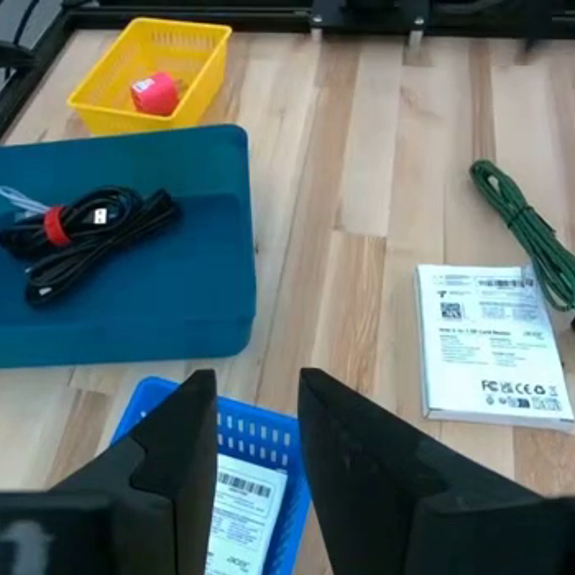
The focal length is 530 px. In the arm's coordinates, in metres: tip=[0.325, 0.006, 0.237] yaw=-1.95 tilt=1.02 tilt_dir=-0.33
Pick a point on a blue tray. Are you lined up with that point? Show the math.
Blue tray: pixel (96, 329)
Where the gripper would land if it went straight down: below the image
Gap right in the image ≈ -0.104 m
Gap up in the image ≈ 0.151 m
Image right, in the arm's axes = (cos(yaw), sin(yaw)) = (cos(-1.95), sin(-1.95)) = (-0.370, -0.929)
Image up, in the arm's axes = (-sin(yaw), cos(yaw)) = (0.929, -0.370)
Move = gap right × image right + gap up × image up = -0.104 × (-0.370, -0.929) + 0.151 × (0.929, -0.370) = (0.179, 0.041) m
New position = tip + move = (0.325, 0.006) + (0.179, 0.041) = (0.504, 0.047) m
Length of the move = √(0.179² + 0.041²) = 0.184 m
Lined up (within 0.02 m)? 0.184 ≥ 0.02, so no
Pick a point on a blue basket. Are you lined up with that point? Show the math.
Blue basket: pixel (255, 429)
Where the gripper would land if it went straight down: below the image
Gap right in the image ≈ -0.002 m
Gap up in the image ≈ 0.081 m
Image right, in the arm's axes = (cos(yaw), sin(yaw)) = (cos(-1.95), sin(-1.95)) = (-0.370, -0.929)
Image up, in the arm's axes = (-sin(yaw), cos(yaw)) = (0.929, -0.370)
Move = gap right × image right + gap up × image up = -0.002 × (-0.370, -0.929) + 0.081 × (0.929, -0.370) = (0.076, -0.028) m
New position = tip + move = (0.325, 0.006) + (0.076, -0.028) = (0.401, -0.022) m
Length of the move = √(0.076² + (-0.028)²) = 0.081 m
Lined up (within 0.02 m)? 0.081 ≥ 0.02, so no
